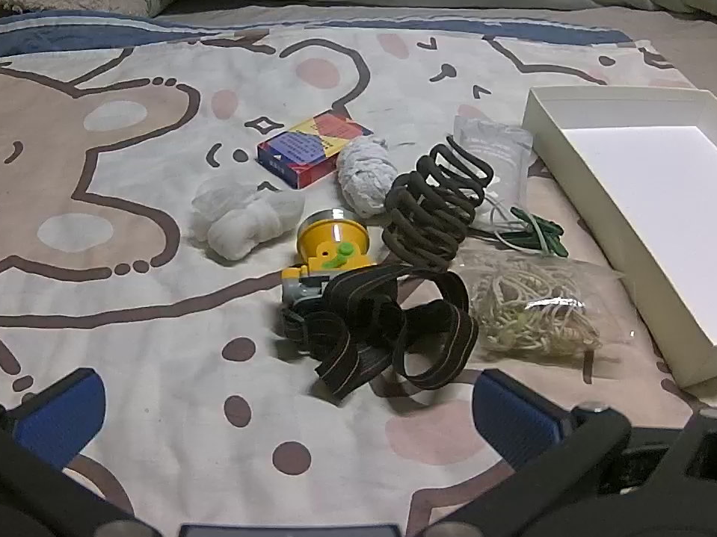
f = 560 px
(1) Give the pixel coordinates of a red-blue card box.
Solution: (312, 148)
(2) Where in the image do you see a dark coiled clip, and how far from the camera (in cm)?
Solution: (436, 200), 38.4 centimetres
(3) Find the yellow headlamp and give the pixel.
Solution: (333, 249)
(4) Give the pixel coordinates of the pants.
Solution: I'd need a view that shows the pants, and this one doesn't.
